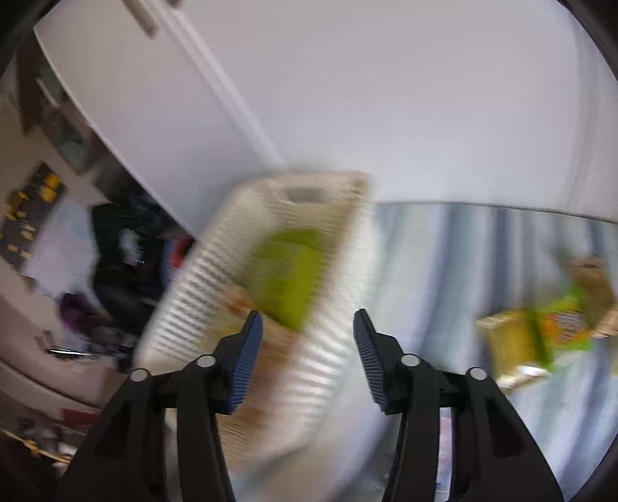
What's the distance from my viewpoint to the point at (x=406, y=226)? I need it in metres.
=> 0.279
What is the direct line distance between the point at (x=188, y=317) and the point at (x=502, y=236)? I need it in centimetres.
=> 38.1
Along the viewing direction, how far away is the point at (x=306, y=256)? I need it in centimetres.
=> 27.4
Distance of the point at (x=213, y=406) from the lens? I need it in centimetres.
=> 6.1
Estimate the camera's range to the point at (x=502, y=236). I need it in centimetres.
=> 21.0
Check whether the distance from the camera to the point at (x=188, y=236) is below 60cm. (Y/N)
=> N
